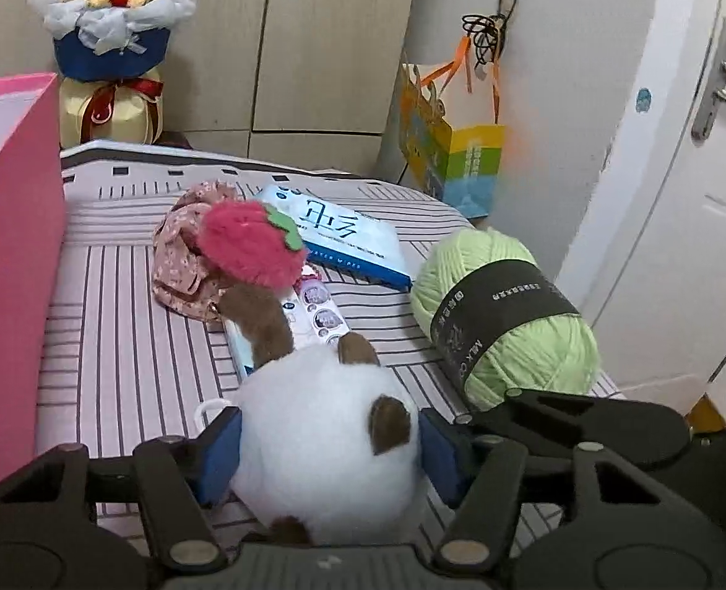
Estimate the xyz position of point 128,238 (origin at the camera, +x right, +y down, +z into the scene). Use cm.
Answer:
(-16.6, -4.2, 29.7)

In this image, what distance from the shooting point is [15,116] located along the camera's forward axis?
0.721 ft

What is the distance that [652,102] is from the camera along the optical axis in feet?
1.715

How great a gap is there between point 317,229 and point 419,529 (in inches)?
8.02

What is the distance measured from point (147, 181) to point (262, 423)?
0.319 metres

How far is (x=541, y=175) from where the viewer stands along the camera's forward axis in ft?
2.258

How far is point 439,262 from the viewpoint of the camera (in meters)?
0.256

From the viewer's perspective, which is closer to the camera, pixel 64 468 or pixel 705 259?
pixel 64 468

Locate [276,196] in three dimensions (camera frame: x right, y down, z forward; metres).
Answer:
(-0.062, -0.072, 0.326)

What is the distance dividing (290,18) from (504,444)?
1013mm

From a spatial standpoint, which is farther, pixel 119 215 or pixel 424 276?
pixel 119 215

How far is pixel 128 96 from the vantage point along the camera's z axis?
64.9 centimetres

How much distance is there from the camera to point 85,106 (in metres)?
0.614

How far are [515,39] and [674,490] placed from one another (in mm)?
799

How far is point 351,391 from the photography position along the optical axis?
0.458ft

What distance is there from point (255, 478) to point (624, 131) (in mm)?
642

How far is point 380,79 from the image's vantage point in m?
1.056

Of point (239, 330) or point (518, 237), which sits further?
point (518, 237)

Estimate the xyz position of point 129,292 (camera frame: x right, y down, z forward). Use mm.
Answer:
(-140, -2, 253)

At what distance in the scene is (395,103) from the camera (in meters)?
1.094

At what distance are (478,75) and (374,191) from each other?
42.9 cm

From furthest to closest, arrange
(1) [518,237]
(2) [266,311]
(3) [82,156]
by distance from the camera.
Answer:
1. (1) [518,237]
2. (3) [82,156]
3. (2) [266,311]

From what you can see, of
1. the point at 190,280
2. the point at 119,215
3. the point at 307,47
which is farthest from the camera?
the point at 307,47
